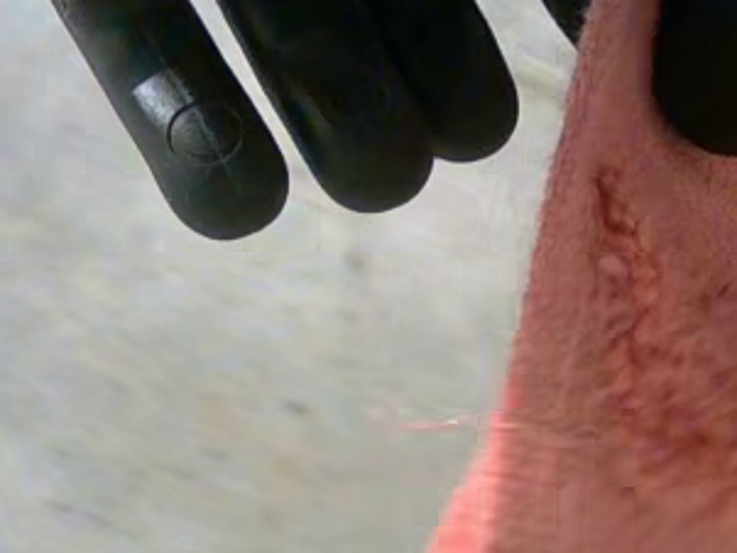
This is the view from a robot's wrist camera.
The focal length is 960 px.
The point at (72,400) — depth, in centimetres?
70.7 centimetres
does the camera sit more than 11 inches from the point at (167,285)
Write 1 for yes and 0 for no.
1
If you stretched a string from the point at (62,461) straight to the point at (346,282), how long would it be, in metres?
0.235 metres
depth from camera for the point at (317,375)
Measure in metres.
0.631 metres
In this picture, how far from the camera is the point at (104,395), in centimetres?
69.8 centimetres
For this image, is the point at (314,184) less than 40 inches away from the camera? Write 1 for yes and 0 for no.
1
